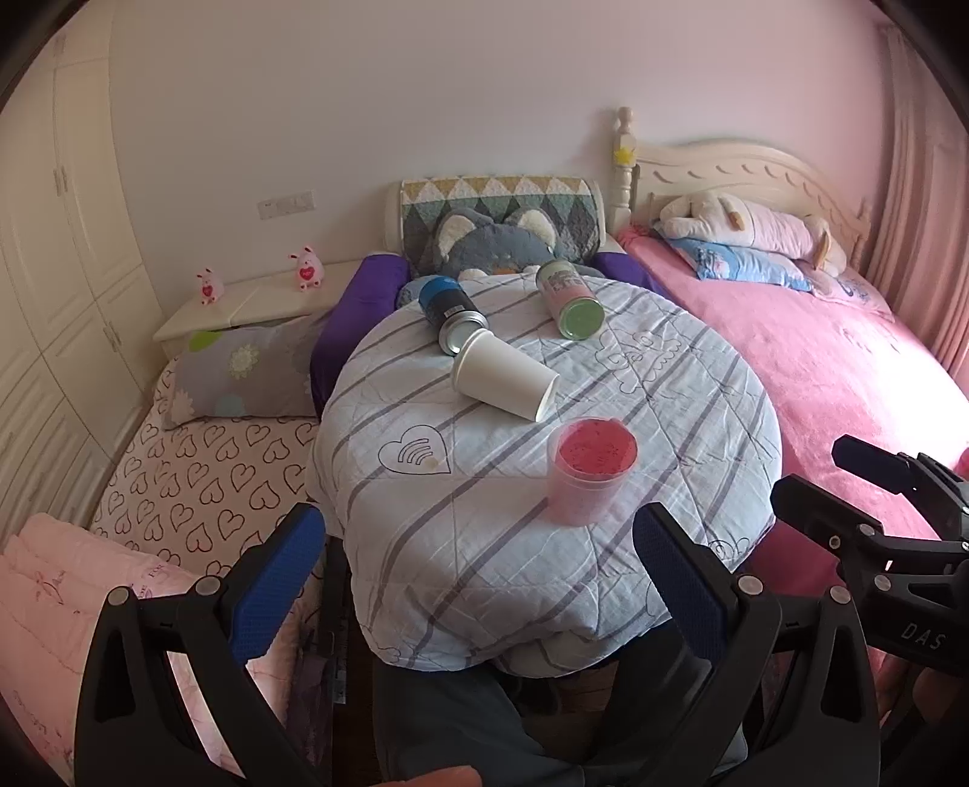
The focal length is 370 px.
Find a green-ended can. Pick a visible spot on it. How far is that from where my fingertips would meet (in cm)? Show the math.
Where the fingertips would meet: at (475, 495), depth: about 13.1 cm
Green-ended can: at (570, 297), depth: about 44.8 cm
Forward = object depth - fingertip depth = 44.8 - 13.1 = 31.7 cm
Right of the fingertips: about 11.9 cm
Down from the fingertips: about -16.2 cm
Total distance = sqrt(forward^2 + right^2 + down^2) = sqrt(31.7^2 + 11.9^2 + (-16.2)^2) = 37.5 cm
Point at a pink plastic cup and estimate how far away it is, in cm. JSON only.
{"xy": [589, 473], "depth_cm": 24.5}
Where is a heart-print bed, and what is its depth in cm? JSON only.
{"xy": [200, 479], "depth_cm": 82.1}
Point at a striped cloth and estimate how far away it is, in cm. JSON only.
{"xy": [485, 545], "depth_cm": 27.1}
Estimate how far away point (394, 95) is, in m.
0.962
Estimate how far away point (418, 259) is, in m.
1.145
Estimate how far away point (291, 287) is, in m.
1.259
